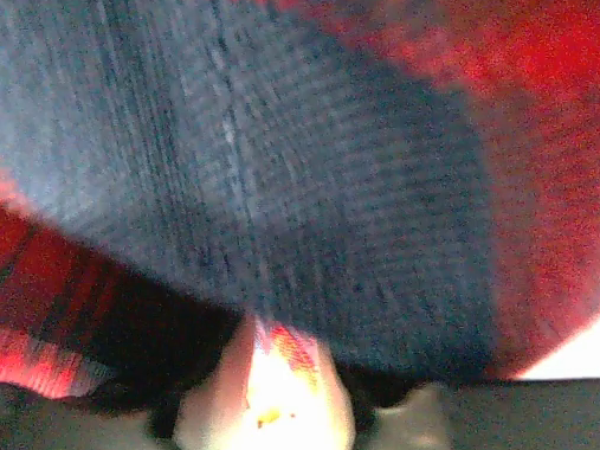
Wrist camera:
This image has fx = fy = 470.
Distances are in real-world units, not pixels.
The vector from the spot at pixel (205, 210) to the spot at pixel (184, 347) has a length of 3.9 centimeters.
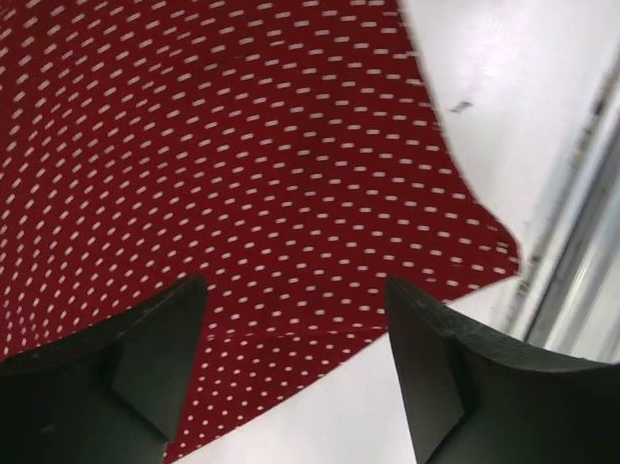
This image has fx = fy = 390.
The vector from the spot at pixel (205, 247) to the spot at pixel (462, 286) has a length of 17.2 centimeters.
